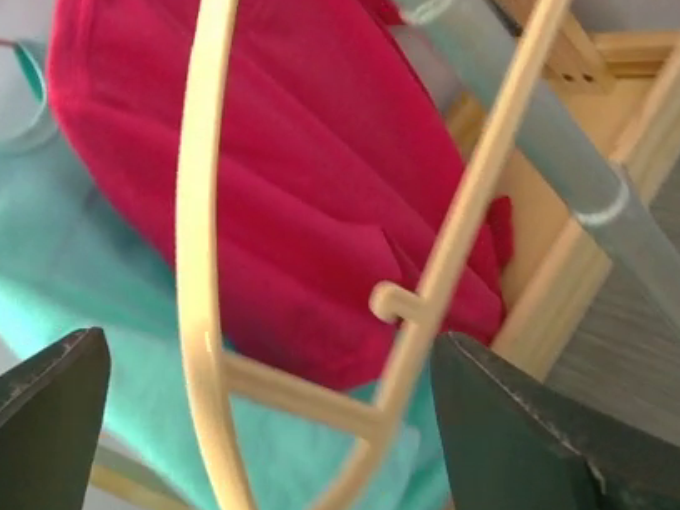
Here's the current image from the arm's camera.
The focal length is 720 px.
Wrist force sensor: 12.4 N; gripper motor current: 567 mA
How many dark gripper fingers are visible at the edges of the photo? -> There are two dark gripper fingers visible.
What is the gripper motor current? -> 567 mA
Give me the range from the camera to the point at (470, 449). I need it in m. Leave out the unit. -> 0.122
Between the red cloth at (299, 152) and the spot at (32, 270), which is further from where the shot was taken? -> red cloth
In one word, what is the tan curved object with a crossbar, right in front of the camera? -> Hanger
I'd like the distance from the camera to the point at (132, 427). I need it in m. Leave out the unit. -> 0.235
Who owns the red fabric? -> I can't tell from the photo who owns it.
